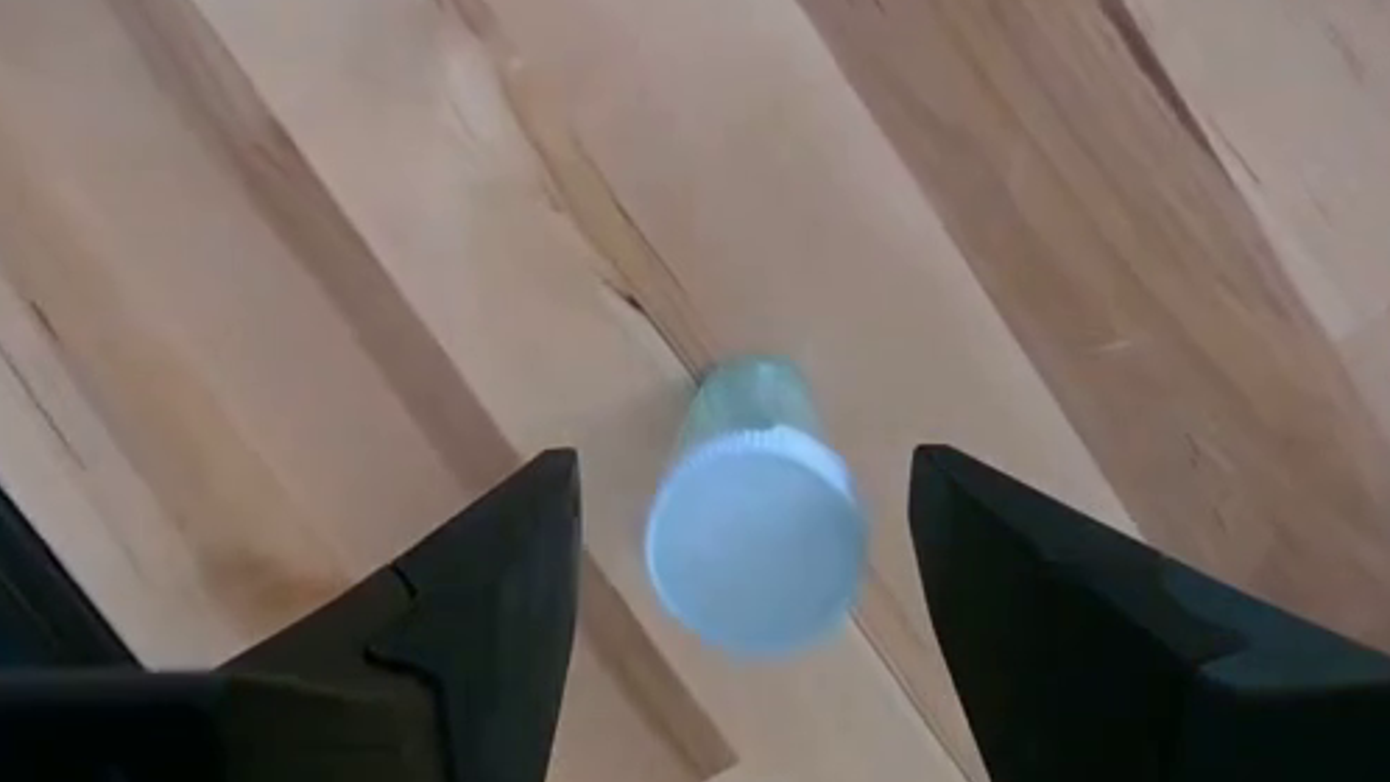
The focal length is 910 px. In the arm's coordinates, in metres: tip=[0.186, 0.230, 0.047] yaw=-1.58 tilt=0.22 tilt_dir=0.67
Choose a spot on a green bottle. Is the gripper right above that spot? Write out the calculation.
Green bottle: pixel (757, 520)
Going straight down, the gripper lands at: (761, 481)
Gap right in the picture ≈ 0.000 m
Gap up in the picture ≈ -0.002 m
Picture right, in the arm's axes = (cos(yaw), sin(yaw)) = (cos(-1.58), sin(-1.58)) = (-0.009, -1.000)
Picture up, in the arm's axes = (-sin(yaw), cos(yaw)) = (1.000, -0.009)
Move = gap right · picture right + gap up · picture up = 0.000 · (-0.009, -1.000) + (-0.002) · (1.000, -0.009) = (-0.002, 0.000) m
Target = tip + move = (0.186, 0.230) + (-0.002, 0.000) = (0.184, 0.230) m
Distance to move = √((-0.002)² + 0.000²) = 0.002 m
Lined up (within 0.02 m)? 0.002 < 0.02, so yes
